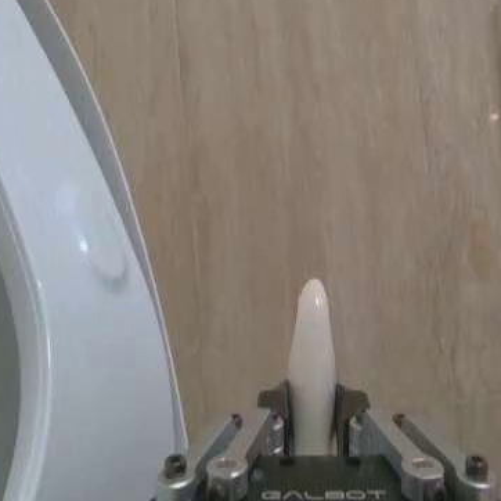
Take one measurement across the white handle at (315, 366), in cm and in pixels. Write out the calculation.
Real span: about 2.2 cm
Edges: (288, 366), (335, 366)
Span in the image = 335 - 288 = 47 px
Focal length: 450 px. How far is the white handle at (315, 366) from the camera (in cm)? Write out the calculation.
Distance from the camera = focal length * real span / span in the image = 450 * 2.2 / 47 = 21.1 cm
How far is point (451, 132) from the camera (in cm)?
51.8
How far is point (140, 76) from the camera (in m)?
0.630
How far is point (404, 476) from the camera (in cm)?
12.9
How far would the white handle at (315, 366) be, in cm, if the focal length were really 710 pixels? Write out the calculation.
Distance from the camera = focal length * real span / span in the image = 710 * 2.2 / 47 = 33.2 cm
